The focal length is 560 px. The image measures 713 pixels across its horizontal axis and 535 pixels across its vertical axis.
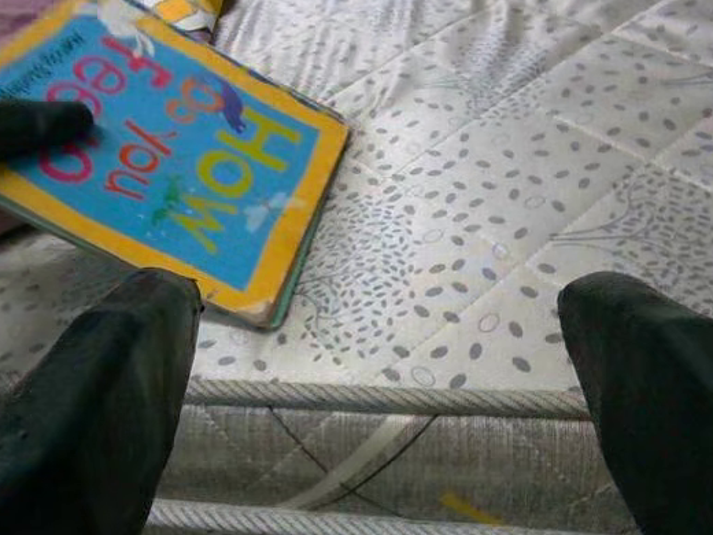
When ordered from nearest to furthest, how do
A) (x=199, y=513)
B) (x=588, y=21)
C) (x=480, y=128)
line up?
(x=199, y=513)
(x=480, y=128)
(x=588, y=21)

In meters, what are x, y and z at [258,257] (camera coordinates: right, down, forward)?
(-0.052, -0.005, 0.297)

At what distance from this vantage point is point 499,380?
9.67 inches

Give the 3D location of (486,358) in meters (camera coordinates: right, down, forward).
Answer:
(0.058, 0.041, 0.253)

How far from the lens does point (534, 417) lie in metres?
0.23

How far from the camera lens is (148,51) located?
0.33 m

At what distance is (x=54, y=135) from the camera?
271 mm

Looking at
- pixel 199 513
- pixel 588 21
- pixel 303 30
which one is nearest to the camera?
pixel 199 513

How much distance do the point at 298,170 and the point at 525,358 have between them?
0.558 ft

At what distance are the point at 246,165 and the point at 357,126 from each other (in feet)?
0.29

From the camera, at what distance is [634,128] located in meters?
0.33

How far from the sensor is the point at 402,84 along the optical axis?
397 millimetres

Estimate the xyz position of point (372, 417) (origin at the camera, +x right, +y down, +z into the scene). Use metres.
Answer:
(0.007, 0.066, 0.247)

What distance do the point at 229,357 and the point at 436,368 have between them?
0.330ft

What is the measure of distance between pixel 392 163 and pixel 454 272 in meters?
0.09

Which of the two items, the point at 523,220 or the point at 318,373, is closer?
the point at 318,373

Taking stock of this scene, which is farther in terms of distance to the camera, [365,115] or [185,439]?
[365,115]

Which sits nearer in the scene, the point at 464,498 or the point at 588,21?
the point at 464,498

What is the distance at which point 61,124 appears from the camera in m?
0.27

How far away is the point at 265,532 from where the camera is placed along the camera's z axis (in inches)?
11.18

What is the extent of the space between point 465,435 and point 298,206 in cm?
15.6

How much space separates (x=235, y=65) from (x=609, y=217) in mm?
243

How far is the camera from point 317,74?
0.42m
